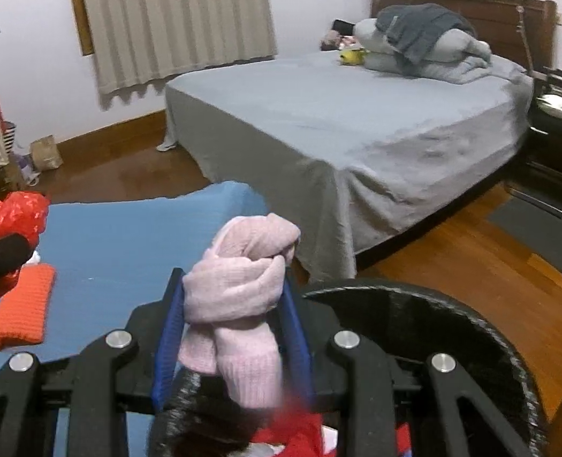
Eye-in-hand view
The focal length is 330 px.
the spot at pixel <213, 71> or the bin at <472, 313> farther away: the spot at pixel <213, 71>
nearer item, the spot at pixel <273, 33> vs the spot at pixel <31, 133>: the spot at pixel <31, 133>
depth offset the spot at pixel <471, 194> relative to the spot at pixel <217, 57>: -1.03 m
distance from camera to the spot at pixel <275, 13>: 2.50 m
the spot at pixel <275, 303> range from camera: 0.11 m
